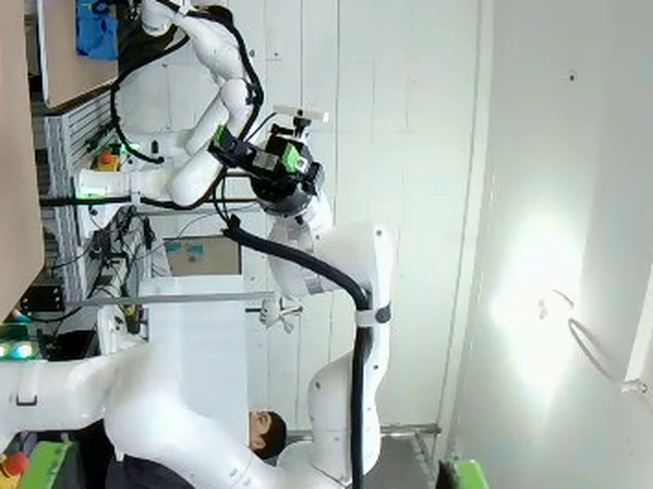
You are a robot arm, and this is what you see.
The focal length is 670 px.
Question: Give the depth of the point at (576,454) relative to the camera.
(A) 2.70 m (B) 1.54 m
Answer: (A) 2.70 m

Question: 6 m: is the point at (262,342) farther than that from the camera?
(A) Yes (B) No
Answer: (B) No

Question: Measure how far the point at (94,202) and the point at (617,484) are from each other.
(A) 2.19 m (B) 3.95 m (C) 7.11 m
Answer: (A) 2.19 m

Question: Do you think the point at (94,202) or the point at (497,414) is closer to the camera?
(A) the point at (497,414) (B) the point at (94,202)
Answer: (B) the point at (94,202)

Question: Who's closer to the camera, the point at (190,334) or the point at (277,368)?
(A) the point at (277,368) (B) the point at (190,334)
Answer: (B) the point at (190,334)

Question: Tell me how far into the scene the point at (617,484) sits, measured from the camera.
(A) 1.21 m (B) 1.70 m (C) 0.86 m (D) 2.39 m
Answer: (D) 2.39 m

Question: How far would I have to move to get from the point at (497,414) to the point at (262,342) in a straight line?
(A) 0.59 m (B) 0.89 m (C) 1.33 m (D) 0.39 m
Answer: (C) 1.33 m

